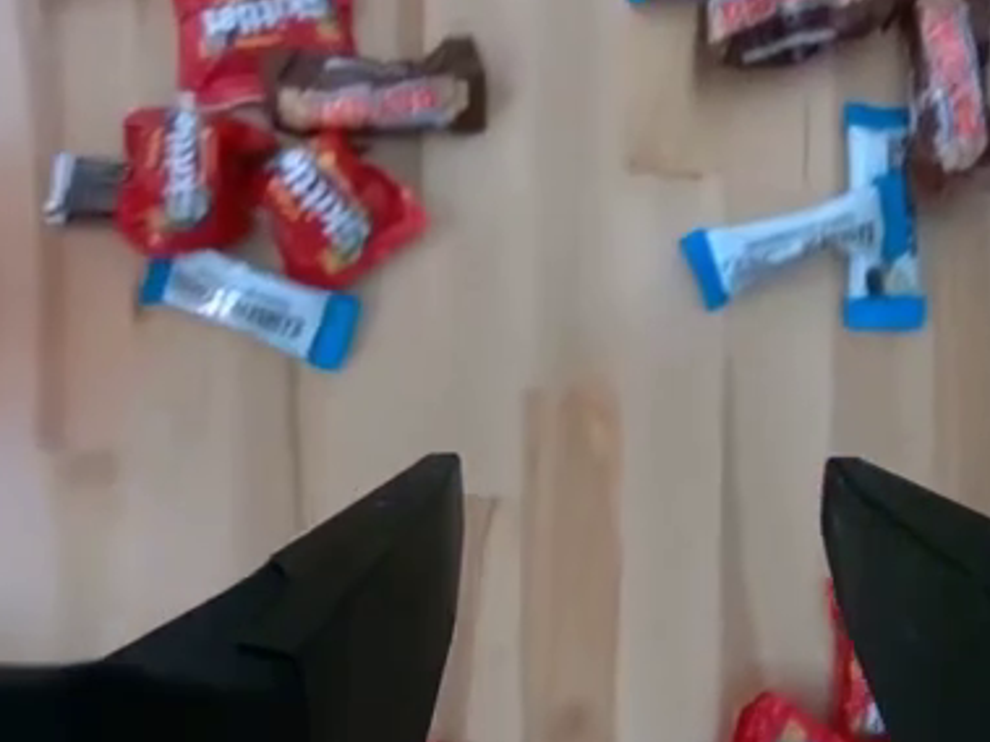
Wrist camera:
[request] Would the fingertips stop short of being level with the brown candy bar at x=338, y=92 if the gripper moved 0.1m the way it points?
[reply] Yes
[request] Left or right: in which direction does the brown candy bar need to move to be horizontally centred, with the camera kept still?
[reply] Right
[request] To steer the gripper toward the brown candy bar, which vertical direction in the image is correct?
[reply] Up
